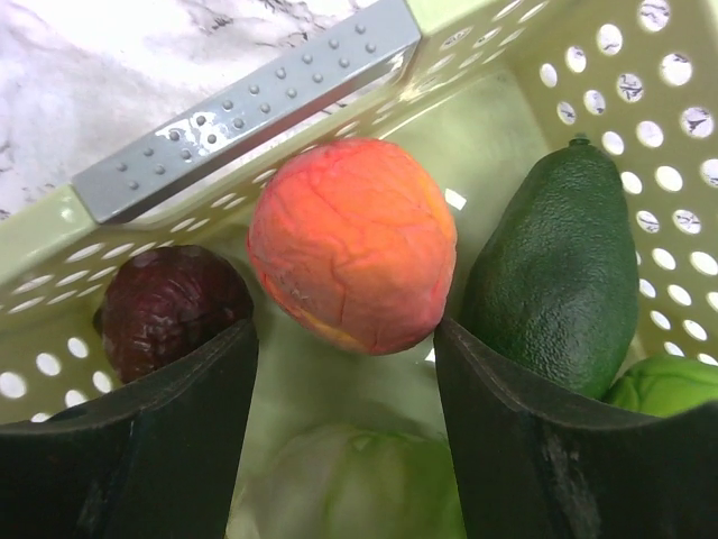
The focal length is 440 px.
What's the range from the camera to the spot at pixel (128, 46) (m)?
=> About 0.163 m.
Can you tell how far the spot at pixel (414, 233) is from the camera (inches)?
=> About 4.5 in.
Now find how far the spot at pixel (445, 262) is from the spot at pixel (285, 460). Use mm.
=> About 82 mm.
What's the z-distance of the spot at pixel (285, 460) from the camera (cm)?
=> About 14.1 cm.
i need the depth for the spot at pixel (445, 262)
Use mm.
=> About 120 mm.
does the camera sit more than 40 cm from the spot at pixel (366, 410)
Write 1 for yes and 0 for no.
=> 0
